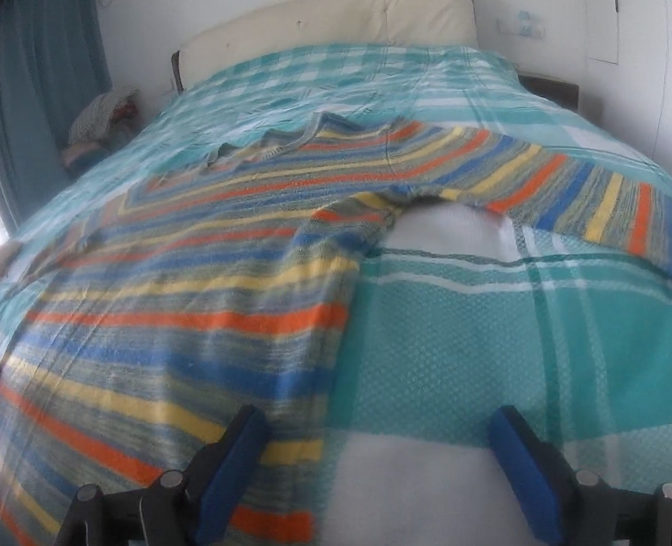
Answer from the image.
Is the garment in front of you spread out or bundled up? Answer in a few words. Spread out flat
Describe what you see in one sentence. A long-sleeved striped top is laid out on a bed with a teal and white checked cover, with my two gripper fingers at the bottom of the view and a pale headboard at the back.
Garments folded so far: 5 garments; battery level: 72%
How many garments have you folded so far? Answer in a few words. 5 garments
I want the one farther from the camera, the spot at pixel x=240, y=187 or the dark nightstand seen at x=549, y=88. the dark nightstand seen at x=549, y=88
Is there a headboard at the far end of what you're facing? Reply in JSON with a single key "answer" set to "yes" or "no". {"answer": "yes"}
